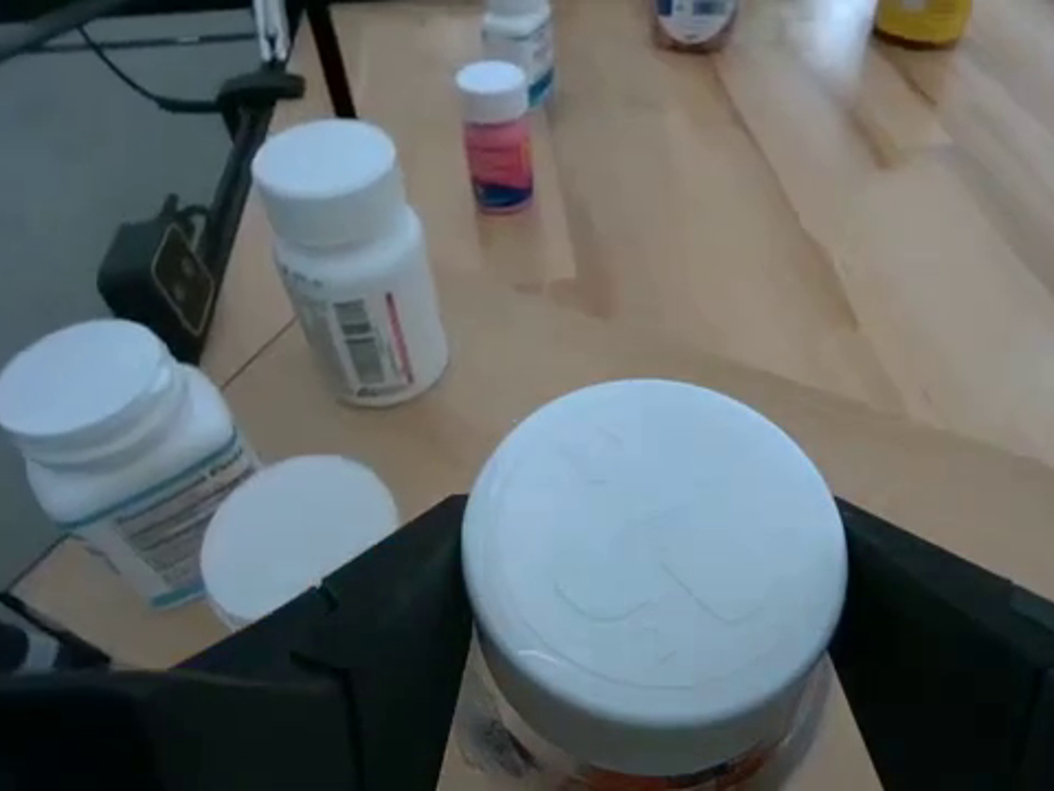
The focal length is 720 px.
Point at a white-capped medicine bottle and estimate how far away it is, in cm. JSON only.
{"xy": [328, 176], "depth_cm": 21.1}
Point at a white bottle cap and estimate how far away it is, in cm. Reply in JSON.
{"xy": [308, 515], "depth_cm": 16.2}
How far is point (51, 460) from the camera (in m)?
0.167
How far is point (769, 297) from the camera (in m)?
0.380
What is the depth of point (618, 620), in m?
0.083
